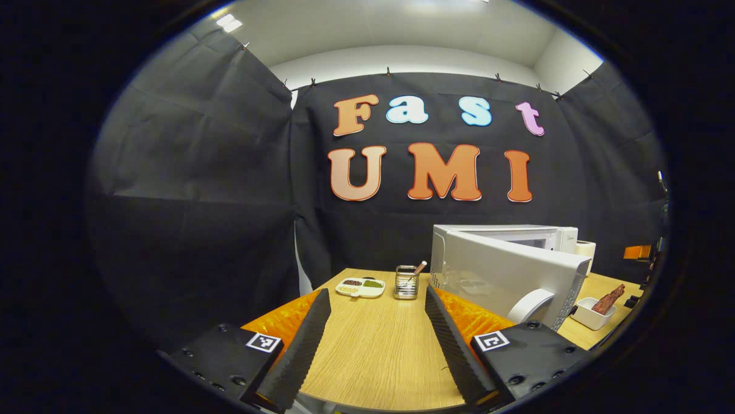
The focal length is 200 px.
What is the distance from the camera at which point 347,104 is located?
1050mm

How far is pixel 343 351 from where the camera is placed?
0.819 ft

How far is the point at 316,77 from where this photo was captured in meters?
1.157

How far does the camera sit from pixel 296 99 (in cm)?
116.5

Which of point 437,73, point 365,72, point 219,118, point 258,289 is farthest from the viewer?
point 365,72

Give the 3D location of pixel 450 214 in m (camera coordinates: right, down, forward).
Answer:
(0.382, 0.041, 0.842)

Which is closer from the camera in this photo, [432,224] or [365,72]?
[432,224]

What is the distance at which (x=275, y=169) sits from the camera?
0.975 m

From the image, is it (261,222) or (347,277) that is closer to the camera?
(347,277)

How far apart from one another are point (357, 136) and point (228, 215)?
0.775 metres

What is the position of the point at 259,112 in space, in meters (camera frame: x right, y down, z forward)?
(-0.597, -0.588, 0.836)

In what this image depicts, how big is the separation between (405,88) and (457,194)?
788 millimetres

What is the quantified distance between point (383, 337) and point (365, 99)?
1255 mm

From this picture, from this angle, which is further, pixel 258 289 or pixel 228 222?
pixel 258 289

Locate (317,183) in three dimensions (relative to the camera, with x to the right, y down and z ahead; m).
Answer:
(-0.288, -0.155, 1.088)

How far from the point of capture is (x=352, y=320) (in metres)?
0.371

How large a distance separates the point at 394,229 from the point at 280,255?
0.606 metres

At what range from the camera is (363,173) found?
966mm

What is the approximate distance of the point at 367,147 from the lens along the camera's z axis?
38.03 inches

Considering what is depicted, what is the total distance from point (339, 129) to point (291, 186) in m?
0.468

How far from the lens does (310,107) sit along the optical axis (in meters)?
1.116

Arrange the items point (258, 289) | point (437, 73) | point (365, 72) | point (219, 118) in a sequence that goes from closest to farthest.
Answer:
point (219, 118) → point (258, 289) → point (437, 73) → point (365, 72)

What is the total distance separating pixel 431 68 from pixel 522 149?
0.883 metres
